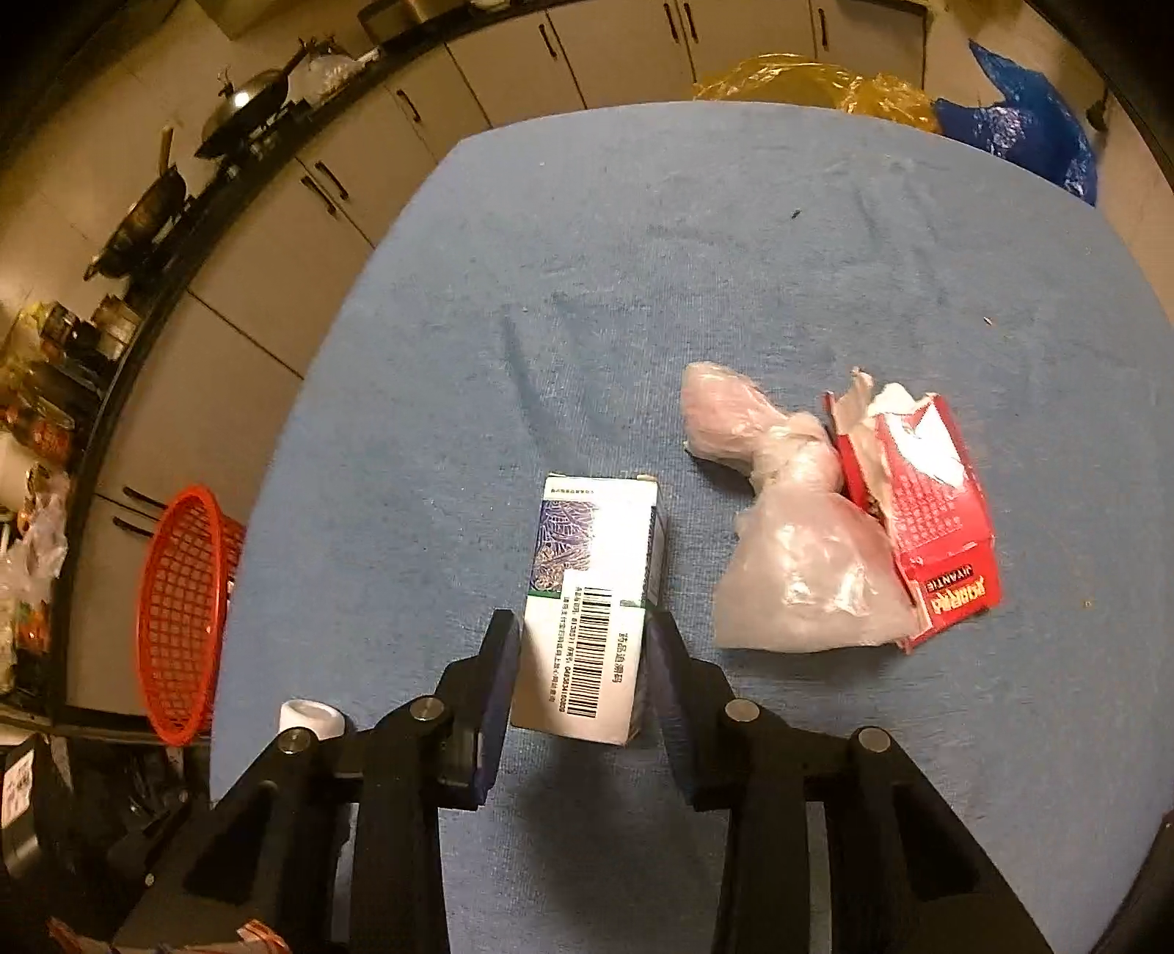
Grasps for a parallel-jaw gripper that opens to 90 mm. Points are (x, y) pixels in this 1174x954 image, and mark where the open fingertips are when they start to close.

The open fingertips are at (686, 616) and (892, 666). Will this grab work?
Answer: Yes

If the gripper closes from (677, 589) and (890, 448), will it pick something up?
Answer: Yes

